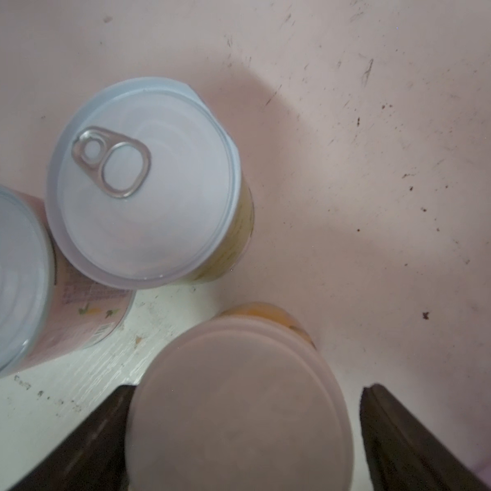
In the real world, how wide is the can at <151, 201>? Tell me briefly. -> 3.1 inches, roughly.
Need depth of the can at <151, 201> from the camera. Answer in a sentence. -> Its depth is about 4.1 inches.
